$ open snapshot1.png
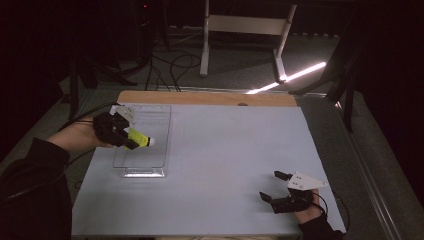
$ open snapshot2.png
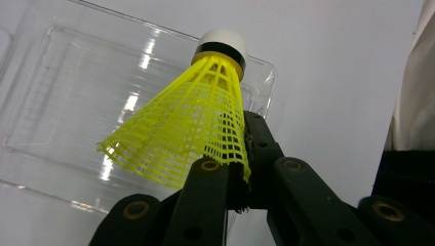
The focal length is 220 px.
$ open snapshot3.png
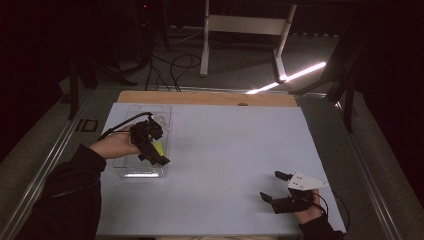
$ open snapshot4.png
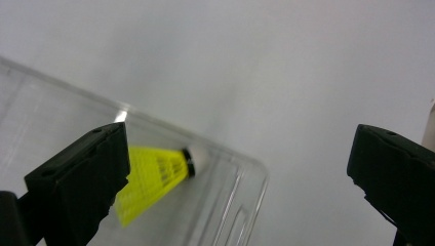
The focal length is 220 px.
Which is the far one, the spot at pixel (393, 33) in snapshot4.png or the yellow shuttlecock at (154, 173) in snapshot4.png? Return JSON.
{"result": "spot at pixel (393, 33) in snapshot4.png"}

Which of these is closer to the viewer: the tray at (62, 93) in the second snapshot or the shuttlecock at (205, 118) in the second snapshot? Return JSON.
{"result": "shuttlecock"}

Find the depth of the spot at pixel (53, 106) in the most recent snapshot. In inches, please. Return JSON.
{"result_in": 8.1}

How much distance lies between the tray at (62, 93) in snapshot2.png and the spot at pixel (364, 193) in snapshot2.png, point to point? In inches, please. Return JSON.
{"result_in": 14.5}

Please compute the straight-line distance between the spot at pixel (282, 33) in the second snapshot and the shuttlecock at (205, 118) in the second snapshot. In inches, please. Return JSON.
{"result_in": 9.0}

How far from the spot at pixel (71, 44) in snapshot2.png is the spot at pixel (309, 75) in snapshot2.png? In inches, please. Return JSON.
{"result_in": 11.1}

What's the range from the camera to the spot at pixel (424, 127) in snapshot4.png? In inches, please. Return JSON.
{"result_in": 9.4}

